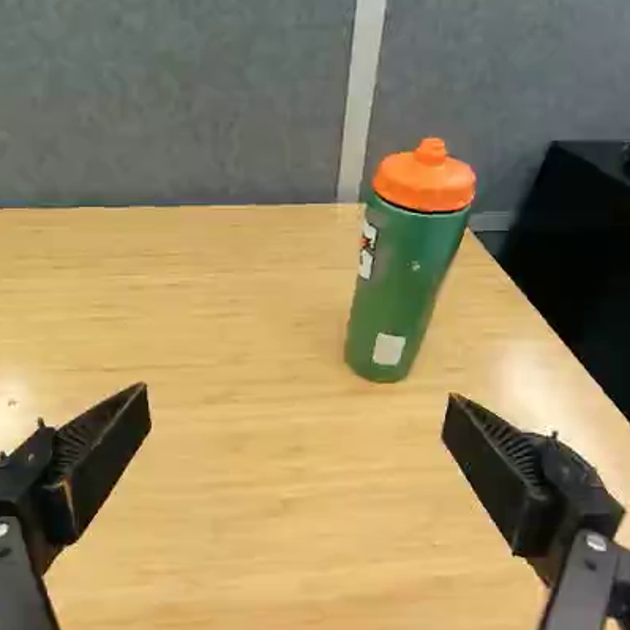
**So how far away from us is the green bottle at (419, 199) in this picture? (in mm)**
243

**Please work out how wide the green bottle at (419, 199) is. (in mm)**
65

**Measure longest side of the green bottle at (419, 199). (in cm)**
20.8

